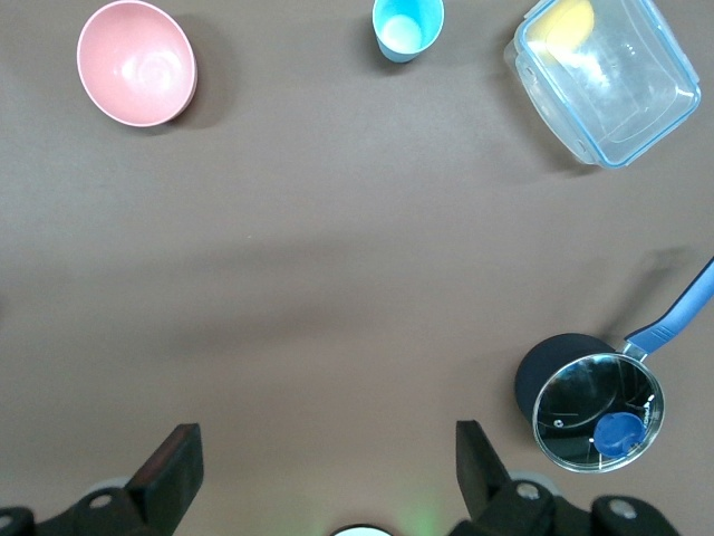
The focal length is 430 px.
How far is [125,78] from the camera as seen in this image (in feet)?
1.726

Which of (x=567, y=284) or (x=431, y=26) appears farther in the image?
(x=567, y=284)

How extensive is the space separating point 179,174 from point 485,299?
0.451 metres

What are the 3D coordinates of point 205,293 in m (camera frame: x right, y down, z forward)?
(-0.216, 0.033, 0.606)

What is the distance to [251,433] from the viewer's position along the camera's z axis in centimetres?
65.3

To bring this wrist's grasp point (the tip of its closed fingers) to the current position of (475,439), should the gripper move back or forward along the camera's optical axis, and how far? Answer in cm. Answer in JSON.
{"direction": "back", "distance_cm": 3.3}

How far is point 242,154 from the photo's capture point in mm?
566

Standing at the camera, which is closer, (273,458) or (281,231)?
(281,231)

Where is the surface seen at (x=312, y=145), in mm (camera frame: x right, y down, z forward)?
(-61, -162, 563)

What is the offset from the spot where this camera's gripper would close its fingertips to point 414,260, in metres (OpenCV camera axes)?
(0.086, -0.072, 0.432)

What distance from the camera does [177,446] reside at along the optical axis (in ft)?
0.429

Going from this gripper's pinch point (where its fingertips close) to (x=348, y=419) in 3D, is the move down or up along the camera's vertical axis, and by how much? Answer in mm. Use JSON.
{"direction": "down", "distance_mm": 165}

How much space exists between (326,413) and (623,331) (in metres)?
0.448

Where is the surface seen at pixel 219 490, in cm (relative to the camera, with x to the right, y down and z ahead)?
(-22.1, 34.7, 67.3)

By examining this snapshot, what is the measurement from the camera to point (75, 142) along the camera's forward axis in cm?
56.1

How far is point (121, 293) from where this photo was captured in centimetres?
60.5

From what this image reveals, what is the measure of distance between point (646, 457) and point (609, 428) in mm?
233

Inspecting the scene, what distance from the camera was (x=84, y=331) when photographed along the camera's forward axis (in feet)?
2.024

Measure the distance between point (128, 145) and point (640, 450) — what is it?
0.768 metres

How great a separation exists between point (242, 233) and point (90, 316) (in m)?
0.254

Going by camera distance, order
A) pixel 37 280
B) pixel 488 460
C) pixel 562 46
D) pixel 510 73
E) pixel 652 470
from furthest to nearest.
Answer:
1. pixel 652 470
2. pixel 37 280
3. pixel 510 73
4. pixel 562 46
5. pixel 488 460

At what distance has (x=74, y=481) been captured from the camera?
2.197 feet

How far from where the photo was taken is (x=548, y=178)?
0.571 metres

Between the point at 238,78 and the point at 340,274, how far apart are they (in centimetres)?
28.5

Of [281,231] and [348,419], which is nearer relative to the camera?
[281,231]

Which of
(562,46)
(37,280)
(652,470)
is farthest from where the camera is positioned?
(652,470)

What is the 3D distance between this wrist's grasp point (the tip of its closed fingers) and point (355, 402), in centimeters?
49.7
